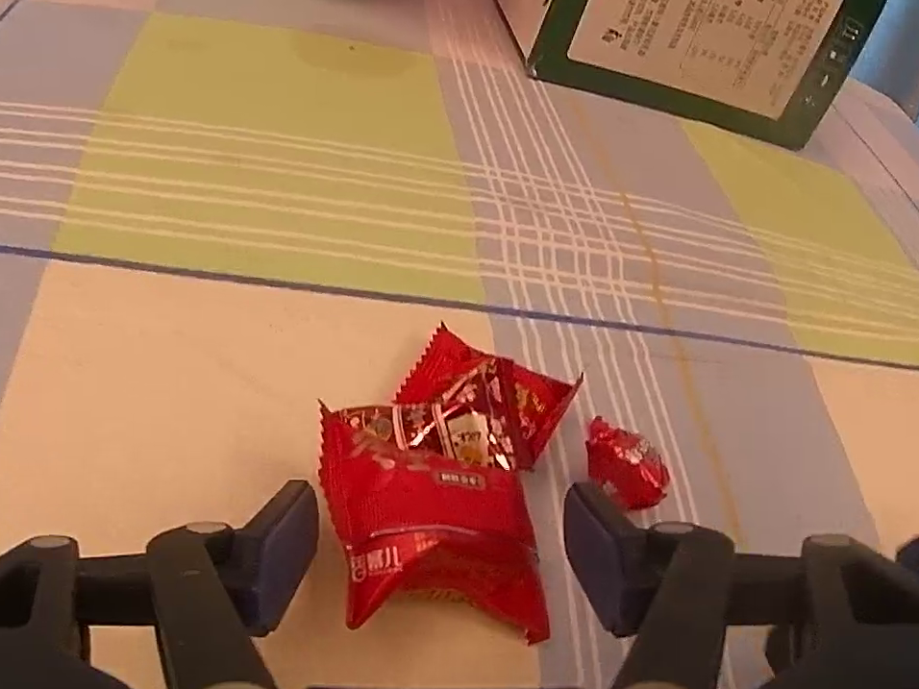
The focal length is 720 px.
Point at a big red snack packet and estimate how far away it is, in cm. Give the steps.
Pixel: (424, 522)
Opposite edges: (332, 517), (533, 534)
Apparent size = √((533 - 332)² + (534 - 517)²) = 202 px
Actual size ≈ 4.5 cm
Depth = focal length × actual size / apparent size = 720 × 4.5 / 202 = 16.0 cm
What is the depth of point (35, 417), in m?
0.172
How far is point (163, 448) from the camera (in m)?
0.180
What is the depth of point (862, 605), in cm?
7.8
